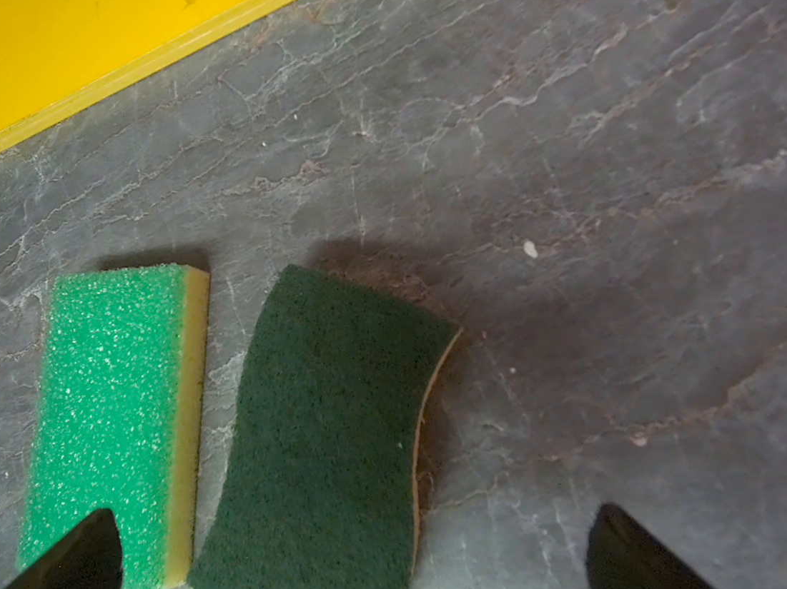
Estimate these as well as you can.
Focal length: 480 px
Q1. From the camera's view, which side of the bright green-topped rectangular sponge at x=114, y=453 should I push, right or left, to slide it away from the dark green wavy sponge at x=300, y=572?
A1. right

Q2. Would the dark green wavy sponge at x=300, y=572 have to shift right in the image to move horizontally toward the bright green-topped rectangular sponge at x=114, y=453?
A2. no

Q3. Trimming the picture strip by strip from its bottom, does the bright green-topped rectangular sponge at x=114, y=453 survive longer than the dark green wavy sponge at x=300, y=572?
A3. yes

